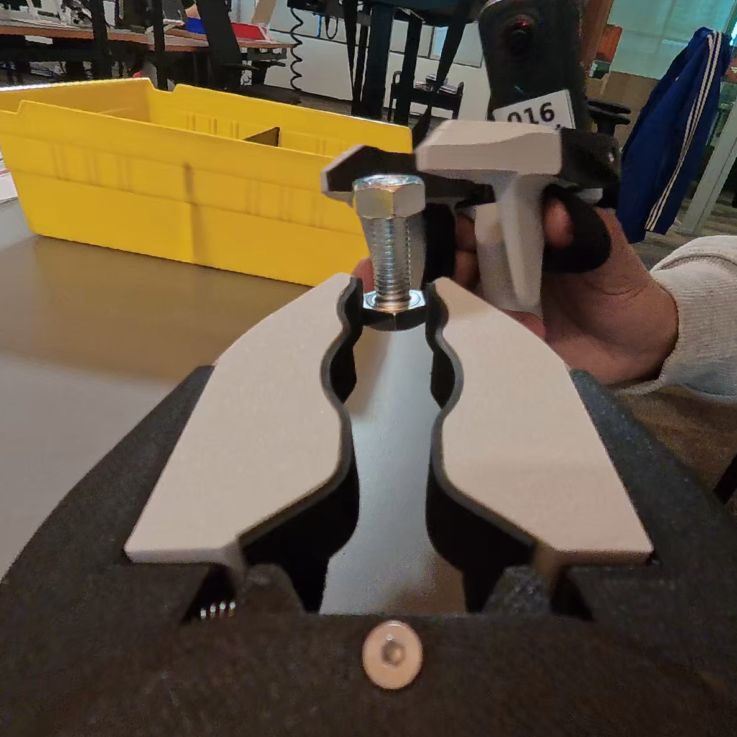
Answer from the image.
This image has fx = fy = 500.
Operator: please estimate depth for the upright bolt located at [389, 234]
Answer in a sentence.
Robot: Looking through the camera, the upright bolt located at [389, 234] is about 0.118 m away.
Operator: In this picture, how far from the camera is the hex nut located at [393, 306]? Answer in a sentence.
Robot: Looking through the camera, the hex nut located at [393, 306] is about 0.127 m away.
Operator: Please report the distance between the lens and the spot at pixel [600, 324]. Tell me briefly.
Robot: The depth of the spot at pixel [600, 324] is 0.240 m.
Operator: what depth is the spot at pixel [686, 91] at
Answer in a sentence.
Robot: Along the camera's viewing axis, the spot at pixel [686, 91] is 1.602 m out.
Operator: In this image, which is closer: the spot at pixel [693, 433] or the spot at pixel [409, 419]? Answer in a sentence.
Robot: Depth-wise, of the spot at pixel [693, 433] and the spot at pixel [409, 419], the nearer is the spot at pixel [409, 419].
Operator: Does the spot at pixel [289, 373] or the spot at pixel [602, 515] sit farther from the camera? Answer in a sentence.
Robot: Of the spot at pixel [289, 373] and the spot at pixel [602, 515], the more distant from the viewpoint is the spot at pixel [289, 373].
